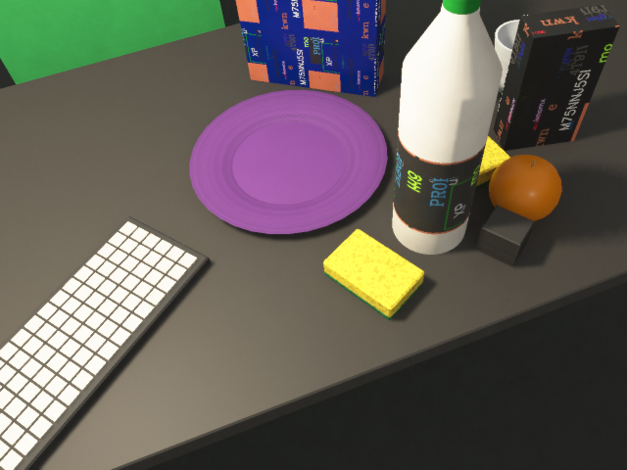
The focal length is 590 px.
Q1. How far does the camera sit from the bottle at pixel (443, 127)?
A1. 0.53 m.

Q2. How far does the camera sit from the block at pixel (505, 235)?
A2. 0.64 m.

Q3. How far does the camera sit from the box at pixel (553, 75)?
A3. 0.68 m.

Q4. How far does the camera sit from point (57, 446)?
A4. 0.58 m.

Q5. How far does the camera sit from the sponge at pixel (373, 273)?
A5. 0.64 m.

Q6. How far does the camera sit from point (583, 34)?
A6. 0.64 m.

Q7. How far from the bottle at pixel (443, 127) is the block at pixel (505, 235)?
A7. 0.18 m.

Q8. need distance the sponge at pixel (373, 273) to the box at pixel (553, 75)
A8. 0.31 m.

